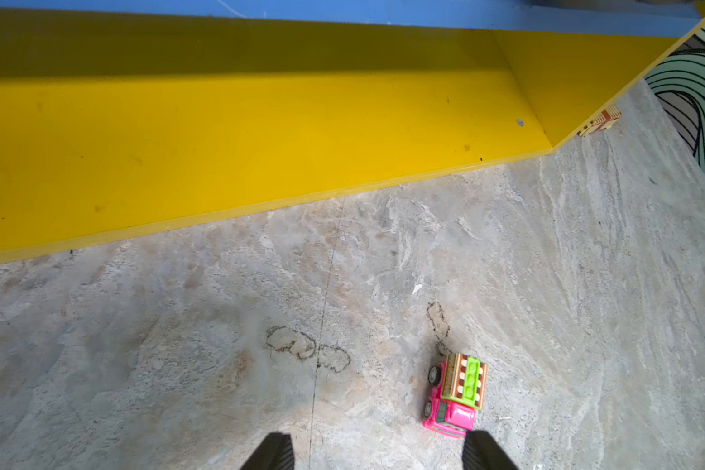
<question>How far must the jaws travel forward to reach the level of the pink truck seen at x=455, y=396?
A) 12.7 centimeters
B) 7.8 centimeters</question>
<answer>B)</answer>
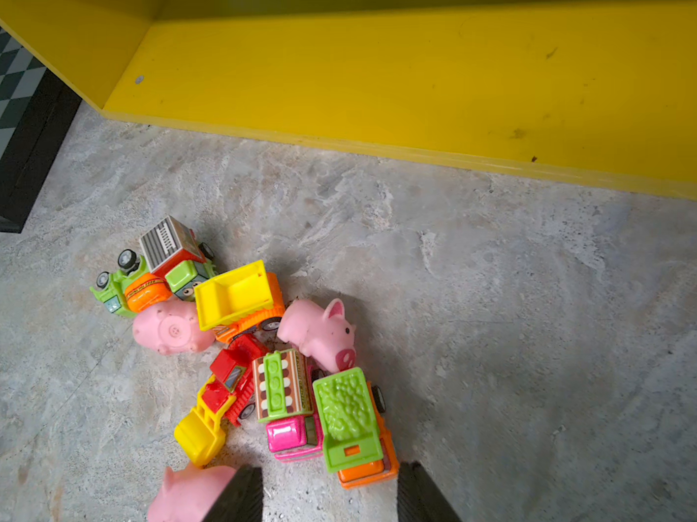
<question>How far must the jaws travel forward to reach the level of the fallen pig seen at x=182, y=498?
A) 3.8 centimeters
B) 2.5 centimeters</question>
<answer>A)</answer>
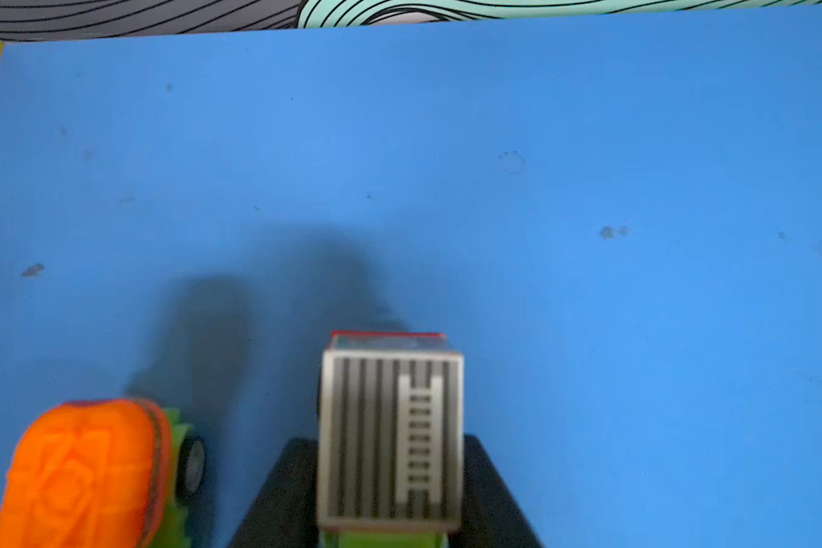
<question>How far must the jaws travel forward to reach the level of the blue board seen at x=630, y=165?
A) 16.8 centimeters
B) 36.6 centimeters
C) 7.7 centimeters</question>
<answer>C)</answer>
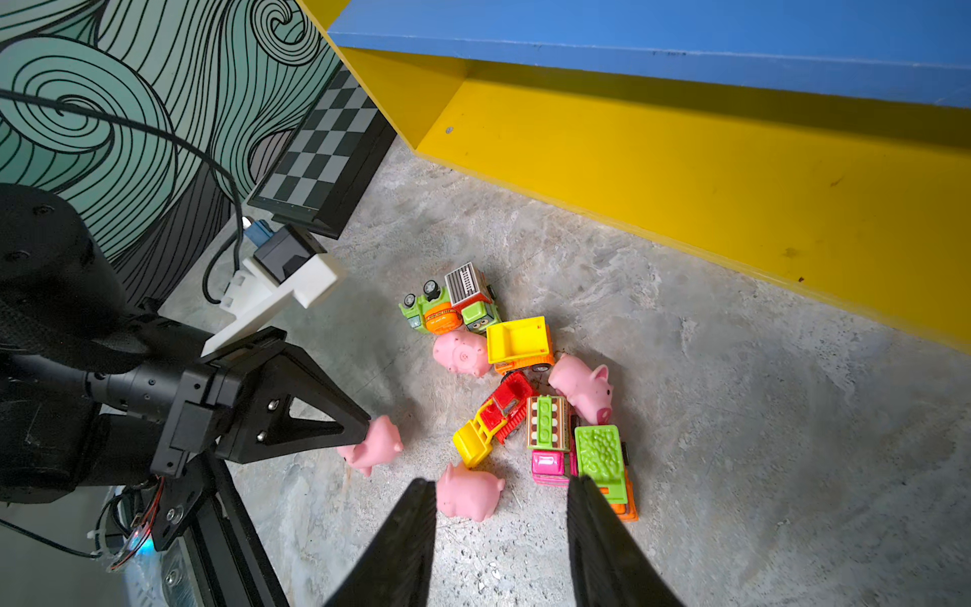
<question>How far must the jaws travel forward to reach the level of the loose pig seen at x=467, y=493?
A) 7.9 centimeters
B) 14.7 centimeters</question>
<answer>A)</answer>
